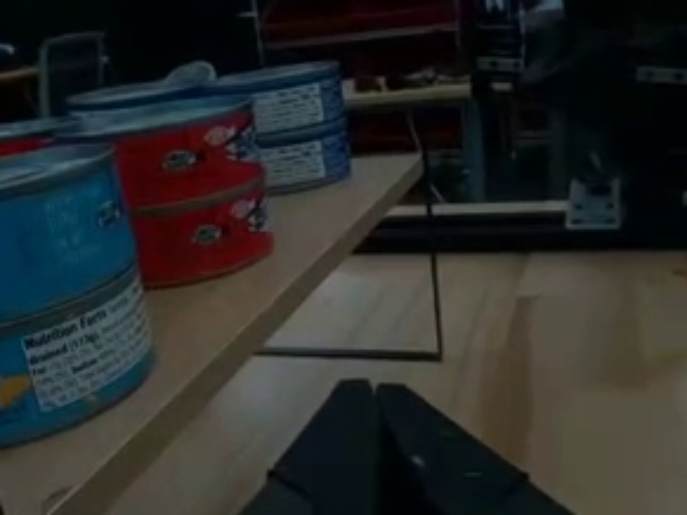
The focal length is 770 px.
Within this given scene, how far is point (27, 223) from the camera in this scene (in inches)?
7.37

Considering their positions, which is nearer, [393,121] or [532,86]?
[532,86]

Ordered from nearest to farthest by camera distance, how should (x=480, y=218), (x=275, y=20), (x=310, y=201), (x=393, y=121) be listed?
(x=310, y=201) < (x=480, y=218) < (x=393, y=121) < (x=275, y=20)

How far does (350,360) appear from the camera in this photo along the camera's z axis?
0.559 meters

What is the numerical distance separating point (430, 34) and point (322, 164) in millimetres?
3120

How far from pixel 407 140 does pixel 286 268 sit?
300.9 centimetres

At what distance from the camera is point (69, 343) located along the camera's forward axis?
199mm

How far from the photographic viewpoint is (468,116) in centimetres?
305.3

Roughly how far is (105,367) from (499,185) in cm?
295.9

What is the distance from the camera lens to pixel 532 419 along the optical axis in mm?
457

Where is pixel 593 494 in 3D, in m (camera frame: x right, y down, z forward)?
(0.126, 0.119, 0.383)

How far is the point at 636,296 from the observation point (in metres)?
0.612

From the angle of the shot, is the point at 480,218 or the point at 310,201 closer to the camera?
the point at 310,201

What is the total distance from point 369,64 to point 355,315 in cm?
303.4

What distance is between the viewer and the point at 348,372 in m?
0.543

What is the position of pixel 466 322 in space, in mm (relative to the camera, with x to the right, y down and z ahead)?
(95, 51, 601)

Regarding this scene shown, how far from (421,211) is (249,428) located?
43.6 centimetres

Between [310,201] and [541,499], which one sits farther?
[310,201]

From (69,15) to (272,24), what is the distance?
1110 millimetres

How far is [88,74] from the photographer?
11.510 ft

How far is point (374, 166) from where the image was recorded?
19.45 inches

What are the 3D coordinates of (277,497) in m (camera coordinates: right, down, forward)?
(-0.006, 0.022, 0.070)

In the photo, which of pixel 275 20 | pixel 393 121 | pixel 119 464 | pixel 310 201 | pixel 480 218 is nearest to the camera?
pixel 119 464
